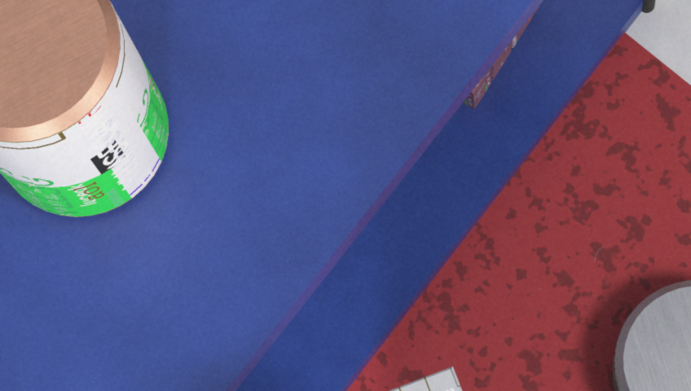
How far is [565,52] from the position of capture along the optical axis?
1.030 metres

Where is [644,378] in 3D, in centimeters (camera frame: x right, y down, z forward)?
(14.7, 9.0, 95.4)

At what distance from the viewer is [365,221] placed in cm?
81.8

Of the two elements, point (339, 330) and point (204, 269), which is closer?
point (204, 269)

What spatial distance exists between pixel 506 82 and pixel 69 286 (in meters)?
0.311

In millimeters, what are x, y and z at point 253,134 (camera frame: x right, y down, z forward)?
(-39, -26, 822)

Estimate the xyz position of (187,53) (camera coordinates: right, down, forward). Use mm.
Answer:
(-68, -61, 836)

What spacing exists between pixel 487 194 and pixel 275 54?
216 mm

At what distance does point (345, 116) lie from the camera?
2.694ft

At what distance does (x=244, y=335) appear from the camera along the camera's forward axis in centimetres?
79.8

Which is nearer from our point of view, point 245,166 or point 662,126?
point 245,166

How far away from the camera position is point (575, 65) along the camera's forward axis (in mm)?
1027

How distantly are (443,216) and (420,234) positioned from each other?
0.015 meters

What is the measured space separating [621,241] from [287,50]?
260 millimetres

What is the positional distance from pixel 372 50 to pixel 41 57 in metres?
0.164

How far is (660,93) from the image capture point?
40.61 inches

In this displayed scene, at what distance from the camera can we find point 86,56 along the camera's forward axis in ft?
2.363

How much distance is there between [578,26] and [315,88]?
252 mm

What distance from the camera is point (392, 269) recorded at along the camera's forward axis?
1.005m

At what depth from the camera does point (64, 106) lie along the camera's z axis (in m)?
0.716
